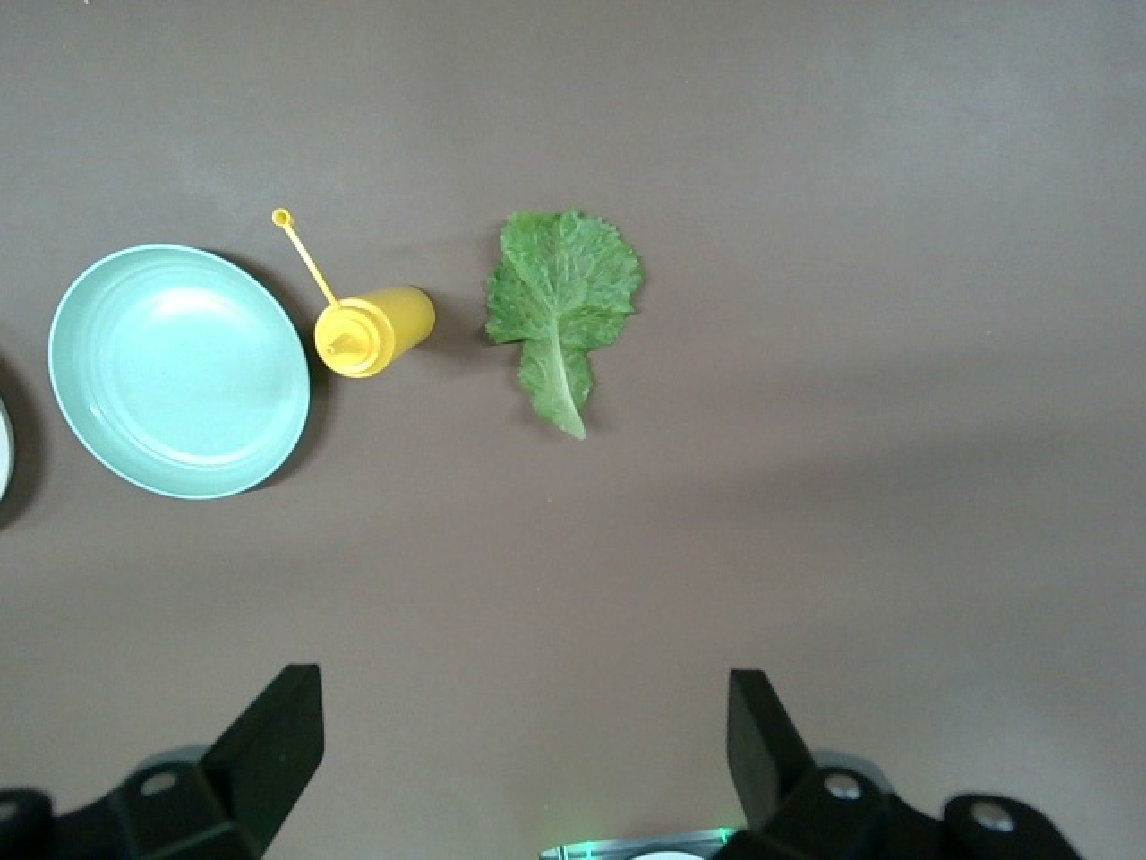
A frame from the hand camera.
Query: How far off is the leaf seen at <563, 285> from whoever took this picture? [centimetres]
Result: About 52.5 centimetres from the camera.
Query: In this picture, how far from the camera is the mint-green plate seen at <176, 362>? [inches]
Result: The depth is 21.5 inches.
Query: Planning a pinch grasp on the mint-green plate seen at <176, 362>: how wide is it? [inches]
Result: My estimate is 7.8 inches.
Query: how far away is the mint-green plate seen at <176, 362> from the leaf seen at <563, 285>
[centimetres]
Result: Best guess: 31.4 centimetres.
